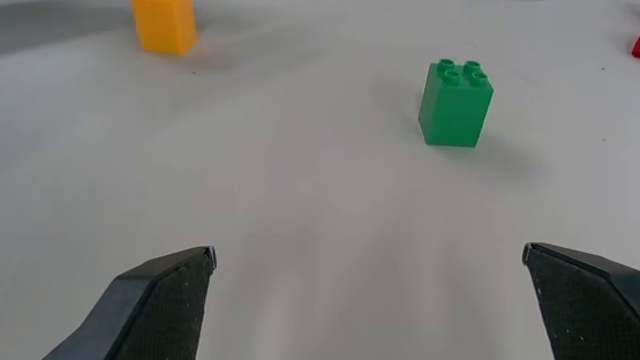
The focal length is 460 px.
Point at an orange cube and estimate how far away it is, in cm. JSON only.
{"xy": [162, 8], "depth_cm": 30.0}
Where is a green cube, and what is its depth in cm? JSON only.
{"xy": [458, 90], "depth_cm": 25.4}
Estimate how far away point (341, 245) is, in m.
0.207
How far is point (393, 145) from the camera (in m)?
0.274
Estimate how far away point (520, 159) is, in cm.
27.5
